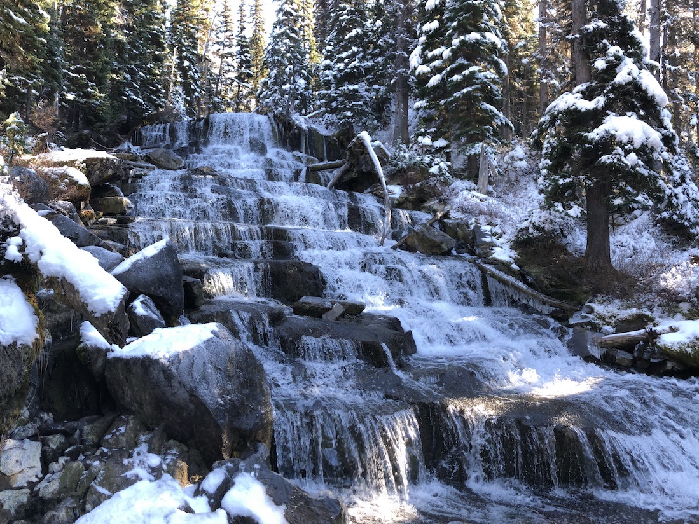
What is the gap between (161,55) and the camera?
109ft

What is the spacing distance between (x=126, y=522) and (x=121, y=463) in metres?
0.79

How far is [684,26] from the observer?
21.5 m

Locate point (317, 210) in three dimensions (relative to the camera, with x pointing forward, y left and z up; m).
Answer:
(16.97, 1.15, 1.84)

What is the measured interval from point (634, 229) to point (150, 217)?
1591 cm

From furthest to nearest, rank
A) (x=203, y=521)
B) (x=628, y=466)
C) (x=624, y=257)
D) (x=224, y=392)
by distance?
(x=624, y=257) > (x=628, y=466) > (x=224, y=392) > (x=203, y=521)

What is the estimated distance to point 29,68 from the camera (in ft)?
58.2

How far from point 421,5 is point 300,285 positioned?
18.8 m

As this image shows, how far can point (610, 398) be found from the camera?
8.27m

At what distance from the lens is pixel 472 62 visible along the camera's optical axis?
2044 centimetres

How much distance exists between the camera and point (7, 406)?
15.6 ft

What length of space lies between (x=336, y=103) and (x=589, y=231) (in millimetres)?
19286

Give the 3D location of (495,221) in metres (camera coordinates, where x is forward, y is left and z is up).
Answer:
(16.88, -5.13, 1.43)

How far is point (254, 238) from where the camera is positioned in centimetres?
1366

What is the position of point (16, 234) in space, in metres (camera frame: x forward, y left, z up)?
(5.70, 4.12, 0.34)

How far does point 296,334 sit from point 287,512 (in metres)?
4.65

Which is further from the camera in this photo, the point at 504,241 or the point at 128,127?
the point at 128,127

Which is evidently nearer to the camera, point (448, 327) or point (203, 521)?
point (203, 521)

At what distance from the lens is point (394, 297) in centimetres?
1249

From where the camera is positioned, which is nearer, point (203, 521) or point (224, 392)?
point (203, 521)

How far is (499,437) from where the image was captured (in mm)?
6886

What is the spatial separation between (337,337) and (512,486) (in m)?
3.82

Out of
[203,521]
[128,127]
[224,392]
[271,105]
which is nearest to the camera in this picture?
[203,521]
